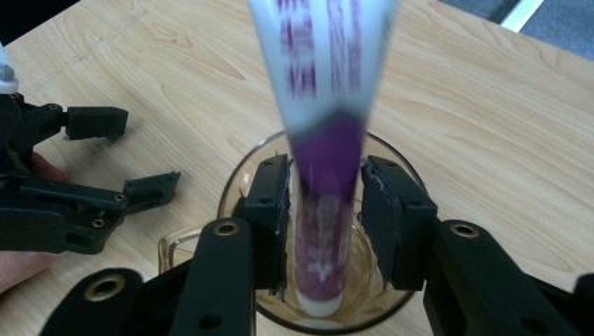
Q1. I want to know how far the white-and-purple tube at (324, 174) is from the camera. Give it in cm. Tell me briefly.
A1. Looking through the camera, the white-and-purple tube at (324, 174) is about 8.6 cm away.

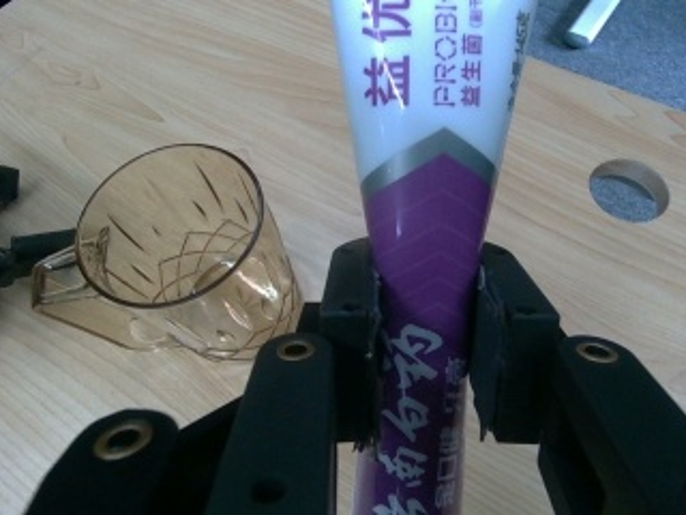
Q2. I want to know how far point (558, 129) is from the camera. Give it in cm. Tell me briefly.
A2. Looking through the camera, point (558, 129) is about 31.8 cm away.

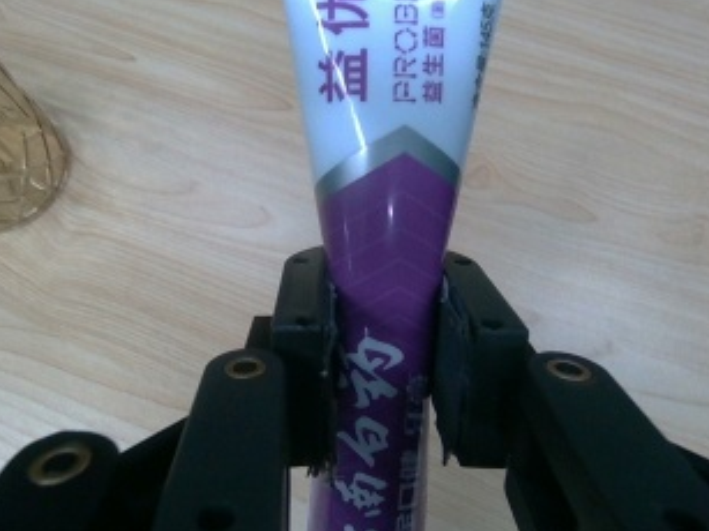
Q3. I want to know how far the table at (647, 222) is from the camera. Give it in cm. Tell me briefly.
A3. Looking through the camera, the table at (647, 222) is about 24.6 cm away.

